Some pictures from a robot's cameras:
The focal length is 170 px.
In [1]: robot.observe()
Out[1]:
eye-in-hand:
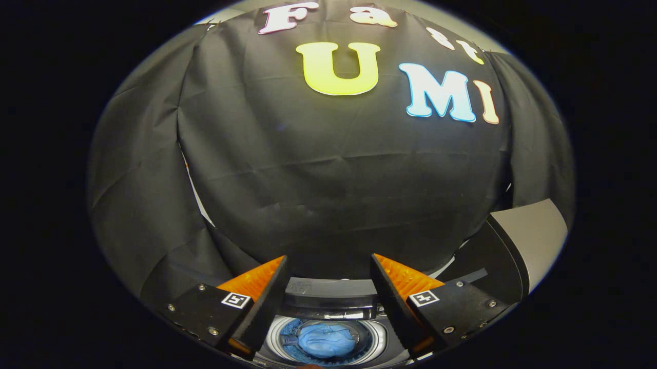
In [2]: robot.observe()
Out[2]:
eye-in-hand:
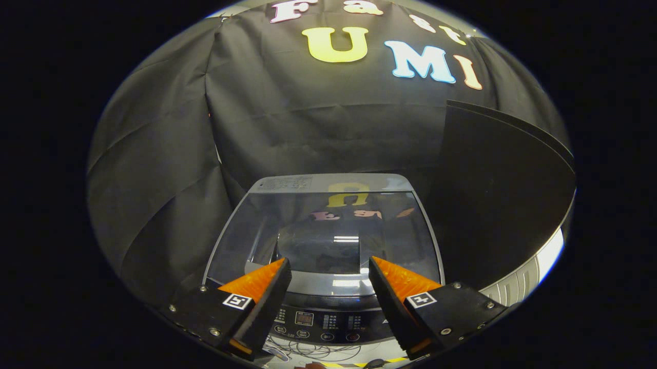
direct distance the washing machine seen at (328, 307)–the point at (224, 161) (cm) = 76.8
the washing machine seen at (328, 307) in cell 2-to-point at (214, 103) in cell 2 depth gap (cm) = 32.1
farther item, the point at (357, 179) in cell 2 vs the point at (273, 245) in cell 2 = point at (357, 179) in cell 2
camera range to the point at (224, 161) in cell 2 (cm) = 64.9
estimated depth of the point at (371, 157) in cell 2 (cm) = 78.0
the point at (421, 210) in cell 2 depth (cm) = 27.7
